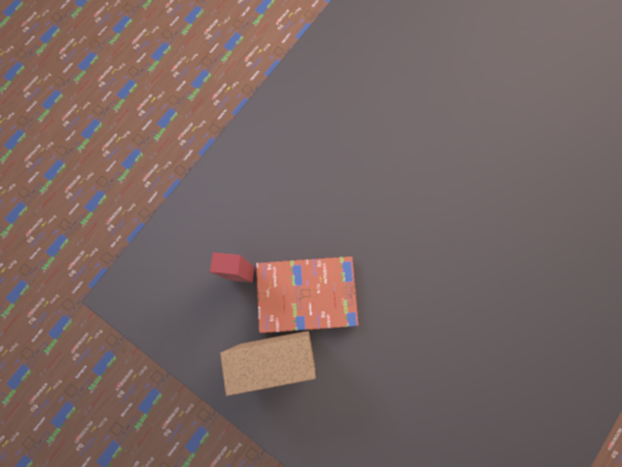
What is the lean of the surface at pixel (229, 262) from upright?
90 degrees
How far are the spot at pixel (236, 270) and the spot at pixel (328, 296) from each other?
7.4 inches
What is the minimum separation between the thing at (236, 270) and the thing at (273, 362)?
4.0 inches
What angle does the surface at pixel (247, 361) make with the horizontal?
0 degrees
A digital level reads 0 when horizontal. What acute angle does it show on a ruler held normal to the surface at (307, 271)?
90 degrees
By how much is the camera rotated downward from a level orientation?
79 degrees
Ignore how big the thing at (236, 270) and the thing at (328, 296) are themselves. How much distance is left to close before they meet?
0.3 inches
